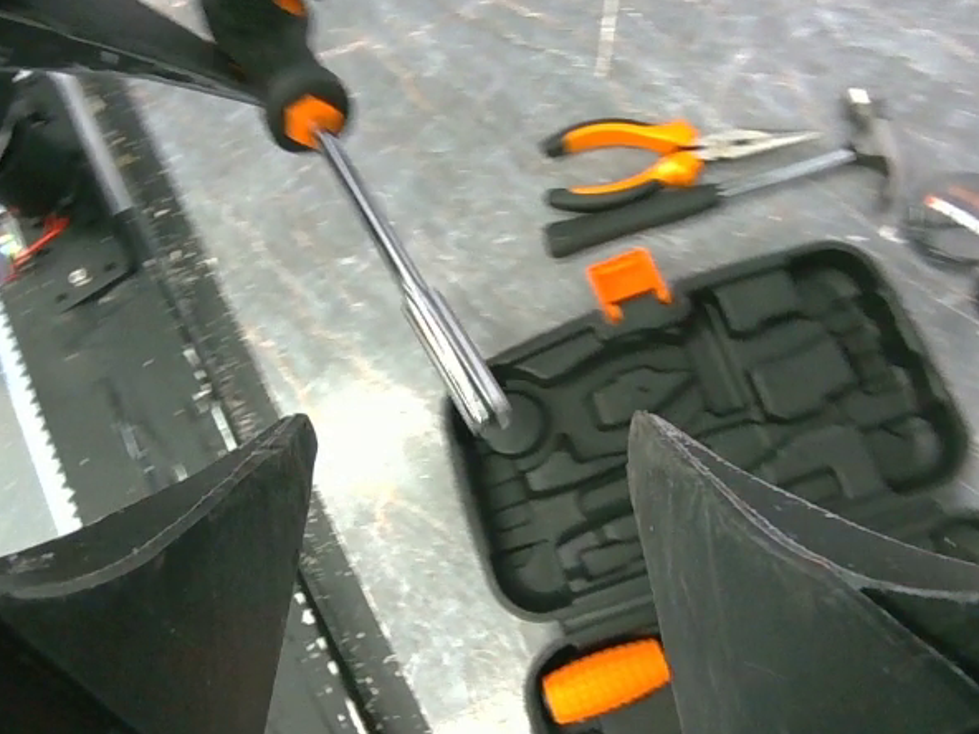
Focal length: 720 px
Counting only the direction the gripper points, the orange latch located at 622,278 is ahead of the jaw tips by 0.220 meters.
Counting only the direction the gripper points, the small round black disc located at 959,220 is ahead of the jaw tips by 0.217 meters.
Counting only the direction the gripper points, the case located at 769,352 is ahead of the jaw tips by 0.162 meters.
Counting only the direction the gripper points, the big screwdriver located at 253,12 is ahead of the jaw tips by 0.120 meters.
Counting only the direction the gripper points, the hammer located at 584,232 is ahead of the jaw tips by 0.246 meters.
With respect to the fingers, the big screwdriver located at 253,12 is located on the left.
